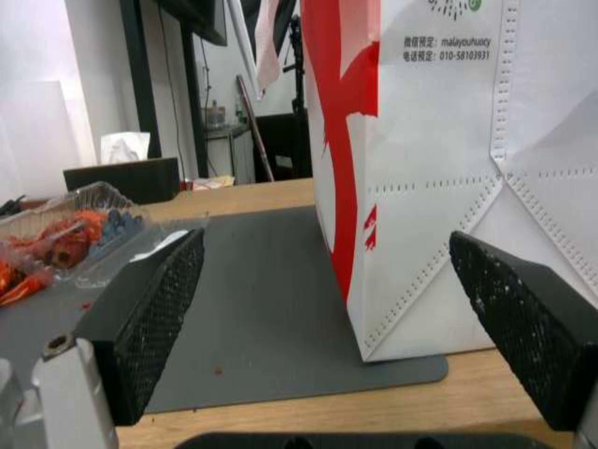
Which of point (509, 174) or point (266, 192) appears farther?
point (266, 192)

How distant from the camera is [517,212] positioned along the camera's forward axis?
207 mm

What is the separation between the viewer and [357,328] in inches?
9.16

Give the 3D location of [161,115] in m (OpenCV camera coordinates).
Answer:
(-0.504, -0.294, 1.089)

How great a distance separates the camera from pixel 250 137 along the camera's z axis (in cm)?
266.2

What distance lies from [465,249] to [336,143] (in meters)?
0.151

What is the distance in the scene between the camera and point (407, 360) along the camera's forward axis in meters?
0.228

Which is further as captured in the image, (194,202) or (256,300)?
(194,202)

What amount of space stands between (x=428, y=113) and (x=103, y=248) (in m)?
0.462

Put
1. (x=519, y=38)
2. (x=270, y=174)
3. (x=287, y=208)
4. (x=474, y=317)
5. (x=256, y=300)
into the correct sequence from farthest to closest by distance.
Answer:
(x=270, y=174)
(x=287, y=208)
(x=256, y=300)
(x=474, y=317)
(x=519, y=38)

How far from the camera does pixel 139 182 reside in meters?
0.731

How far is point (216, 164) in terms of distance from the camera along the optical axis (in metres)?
1.924

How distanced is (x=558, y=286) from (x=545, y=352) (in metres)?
0.016

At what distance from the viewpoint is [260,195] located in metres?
0.720

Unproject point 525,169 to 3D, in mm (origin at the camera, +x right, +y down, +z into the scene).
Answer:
(150, -27, 201)

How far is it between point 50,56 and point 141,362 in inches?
37.44

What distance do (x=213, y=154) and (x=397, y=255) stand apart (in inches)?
72.17

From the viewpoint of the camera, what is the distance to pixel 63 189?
79.3 centimetres

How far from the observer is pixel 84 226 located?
47.6 centimetres

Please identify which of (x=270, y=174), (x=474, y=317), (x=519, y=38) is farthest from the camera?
(x=270, y=174)

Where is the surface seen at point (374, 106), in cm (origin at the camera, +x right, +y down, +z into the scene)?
(4.6, -5.4, 18.6)

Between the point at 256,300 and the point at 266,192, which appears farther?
the point at 266,192

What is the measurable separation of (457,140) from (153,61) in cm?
110.9
